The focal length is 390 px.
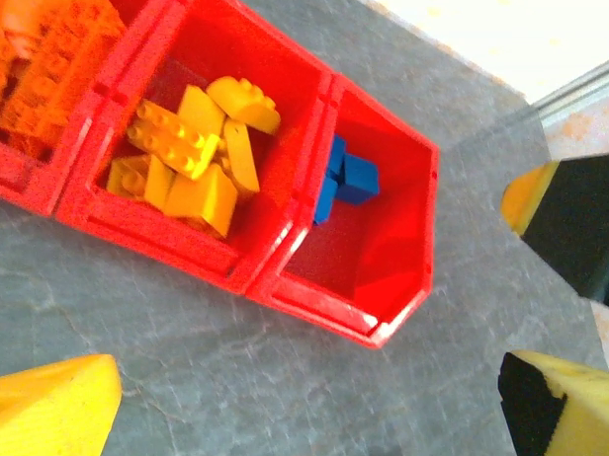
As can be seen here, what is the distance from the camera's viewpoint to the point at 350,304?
28.3 centimetres

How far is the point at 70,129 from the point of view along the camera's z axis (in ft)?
0.625

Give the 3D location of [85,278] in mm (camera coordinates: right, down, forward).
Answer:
(-135, 31, 236)

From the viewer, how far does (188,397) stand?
24.8 centimetres

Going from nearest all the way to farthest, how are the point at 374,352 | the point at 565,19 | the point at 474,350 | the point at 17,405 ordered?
the point at 17,405
the point at 374,352
the point at 474,350
the point at 565,19

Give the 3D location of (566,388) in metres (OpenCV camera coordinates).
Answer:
(0.048, 0.029, 0.070)

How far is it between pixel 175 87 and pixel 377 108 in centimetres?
16.4

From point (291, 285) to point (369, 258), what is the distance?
0.368 ft

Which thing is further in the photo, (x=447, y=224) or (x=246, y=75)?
(x=447, y=224)

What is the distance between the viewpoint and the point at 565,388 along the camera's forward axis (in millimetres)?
71

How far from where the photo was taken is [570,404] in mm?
68

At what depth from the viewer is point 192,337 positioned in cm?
26.1

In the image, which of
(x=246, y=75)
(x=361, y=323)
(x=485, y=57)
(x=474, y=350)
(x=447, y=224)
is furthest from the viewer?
(x=485, y=57)

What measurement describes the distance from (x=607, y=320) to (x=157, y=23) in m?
0.710

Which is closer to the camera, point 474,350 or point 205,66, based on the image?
point 205,66

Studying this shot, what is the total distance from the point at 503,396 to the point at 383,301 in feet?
0.720

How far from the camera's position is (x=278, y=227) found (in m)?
0.237

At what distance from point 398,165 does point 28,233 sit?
0.951 ft

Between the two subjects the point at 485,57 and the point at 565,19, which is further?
the point at 485,57

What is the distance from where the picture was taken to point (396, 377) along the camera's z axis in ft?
1.132

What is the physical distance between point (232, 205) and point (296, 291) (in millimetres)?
75

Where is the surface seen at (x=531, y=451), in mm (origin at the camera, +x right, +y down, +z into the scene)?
(48, 47, 81)

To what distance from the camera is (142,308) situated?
24.9cm
